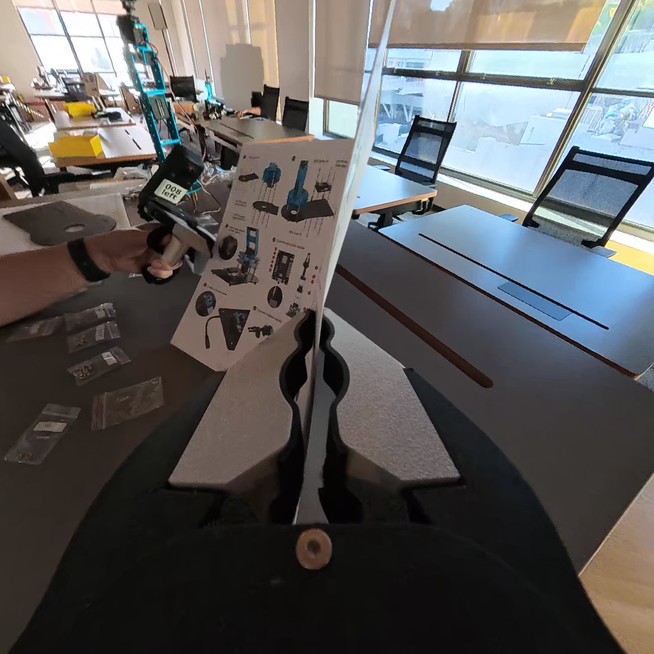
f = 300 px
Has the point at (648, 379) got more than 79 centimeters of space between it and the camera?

yes

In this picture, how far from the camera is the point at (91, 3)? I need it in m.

5.076 meters or so.

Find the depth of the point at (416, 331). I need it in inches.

Maybe 17.8 inches.

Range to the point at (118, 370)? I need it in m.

0.372 meters from the camera.

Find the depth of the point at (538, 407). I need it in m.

0.357 meters, roughly.

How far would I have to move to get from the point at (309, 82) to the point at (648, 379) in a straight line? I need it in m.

The distance is about 5.382 meters.

